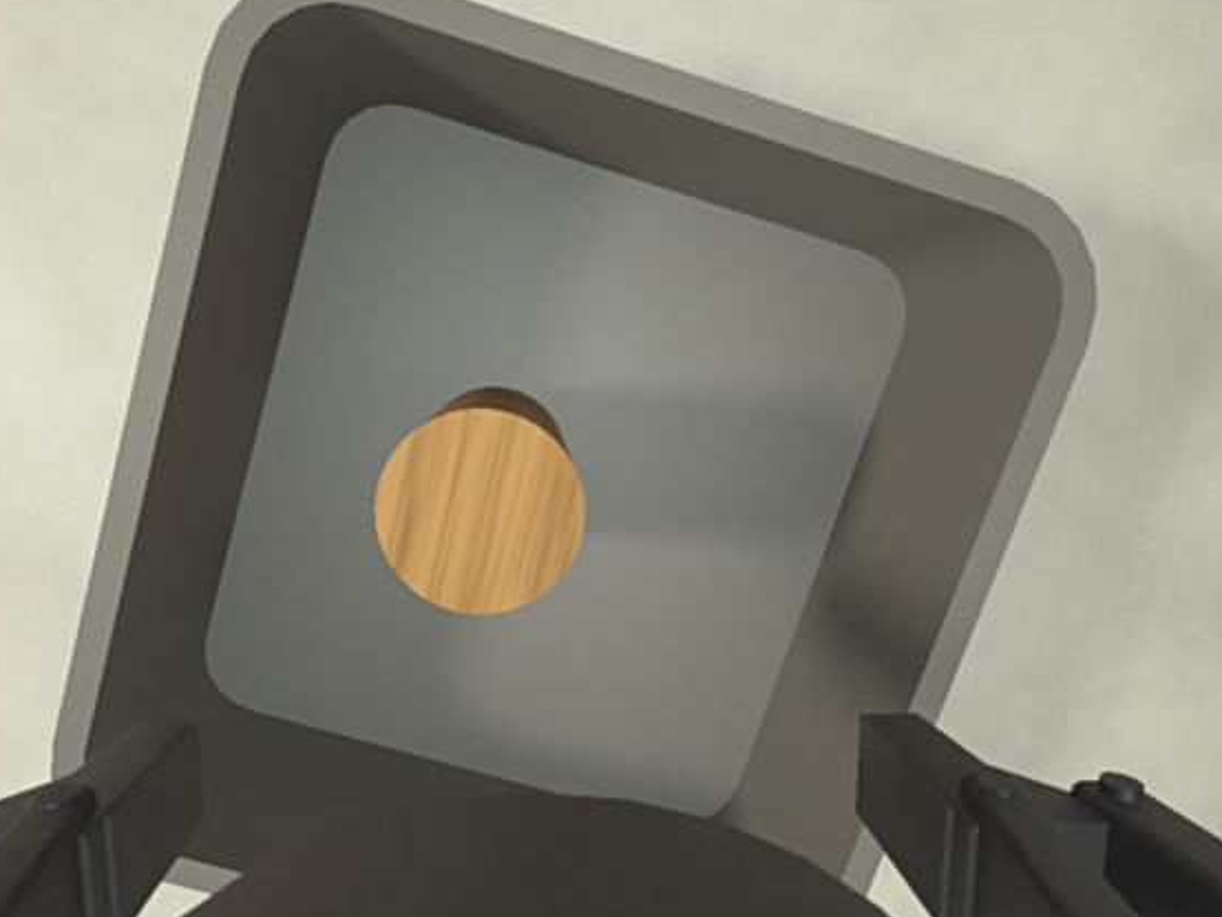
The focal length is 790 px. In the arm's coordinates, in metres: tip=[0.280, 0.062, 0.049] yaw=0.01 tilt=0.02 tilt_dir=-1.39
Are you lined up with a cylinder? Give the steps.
Cylinder: pixel (482, 504)
Spot straight below the gripper: (528, 557)
Gap right in the picture ≈ -0.010 m
Gap up in the picture ≈ 0.032 m
Picture right, in the arm's axes = (cos(yaw), sin(yaw)) = (cos(0.01), sin(0.01)) = (1.000, 0.010)
Picture up, in the arm's axes = (-sin(yaw), cos(yaw)) = (-0.010, 1.000)
Move = gap right * picture right + gap up * picture up = -0.010 * (1.000, 0.010) + 0.032 * (-0.010, 1.000) = (-0.010, 0.032) m
Target = tip + move = (0.280, 0.062) + (-0.010, 0.032) = (0.270, 0.094) m
Length of the move = sqrt((-0.010)^2 + 0.032^2) = 0.034 m
Lined up (within 0.02 m)? 0.034 >= 0.02, so no
